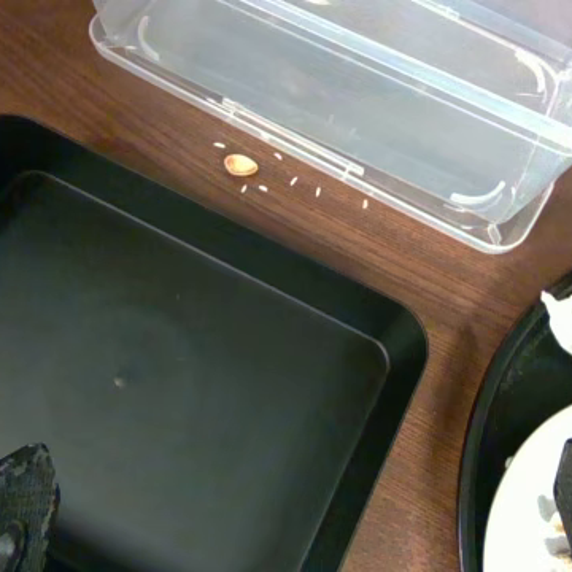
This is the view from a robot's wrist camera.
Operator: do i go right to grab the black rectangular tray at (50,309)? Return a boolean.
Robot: False
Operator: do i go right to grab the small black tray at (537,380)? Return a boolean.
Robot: True
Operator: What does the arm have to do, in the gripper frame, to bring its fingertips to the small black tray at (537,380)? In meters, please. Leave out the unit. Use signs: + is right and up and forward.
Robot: (0.128, -0.103, 0.167)
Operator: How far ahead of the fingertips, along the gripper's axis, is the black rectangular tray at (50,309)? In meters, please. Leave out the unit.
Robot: 0.176
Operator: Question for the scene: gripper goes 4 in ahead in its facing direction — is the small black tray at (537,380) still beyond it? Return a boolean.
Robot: True
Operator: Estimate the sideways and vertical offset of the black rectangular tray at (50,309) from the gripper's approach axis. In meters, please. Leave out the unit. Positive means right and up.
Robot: (-0.142, -0.062)
